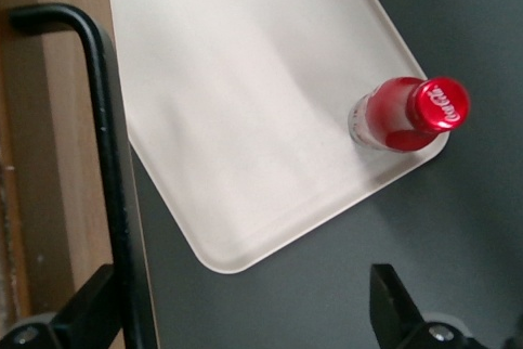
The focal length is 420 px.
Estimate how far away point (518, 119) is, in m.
0.40
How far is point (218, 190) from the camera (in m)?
0.41
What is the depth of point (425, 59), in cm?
40.1
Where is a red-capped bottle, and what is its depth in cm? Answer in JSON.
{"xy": [409, 117], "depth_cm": 22.8}
